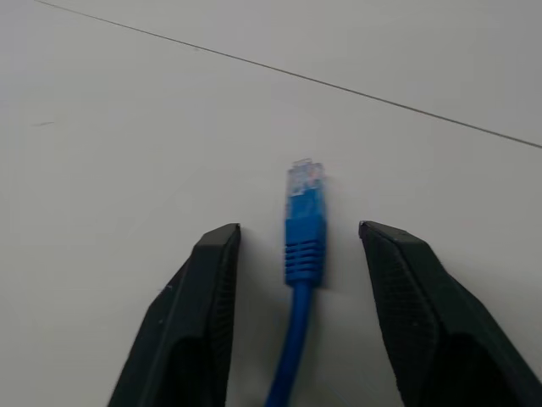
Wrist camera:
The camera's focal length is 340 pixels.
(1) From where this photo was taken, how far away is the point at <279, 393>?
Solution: Around 3.0 inches.
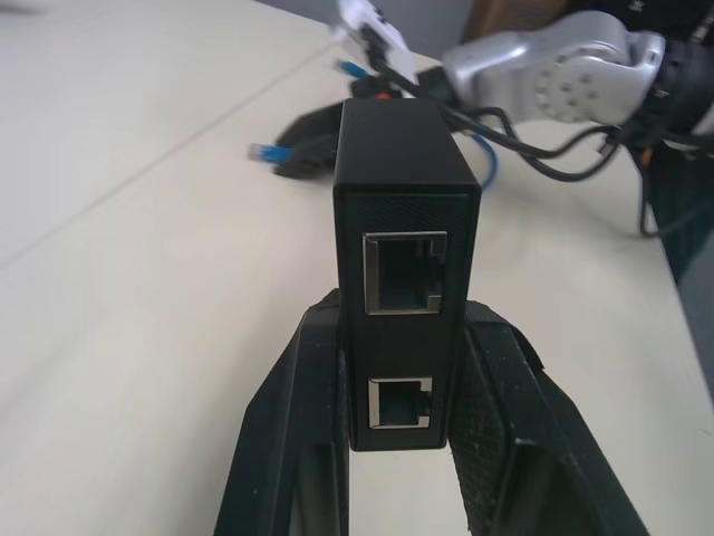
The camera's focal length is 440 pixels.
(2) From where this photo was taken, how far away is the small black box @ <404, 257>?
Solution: Around 2.7 inches.
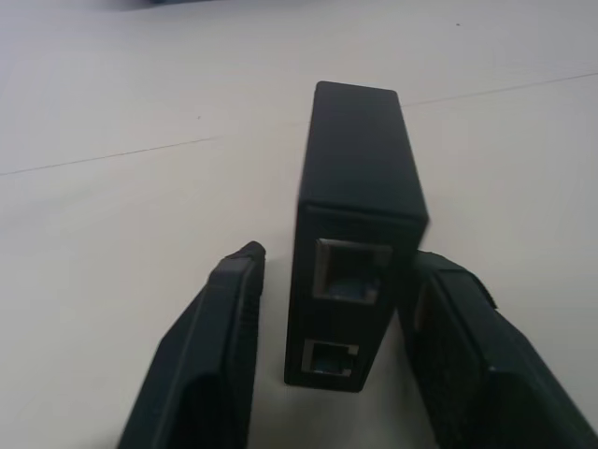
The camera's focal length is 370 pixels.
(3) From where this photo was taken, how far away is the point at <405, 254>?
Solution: Around 2.6 inches.
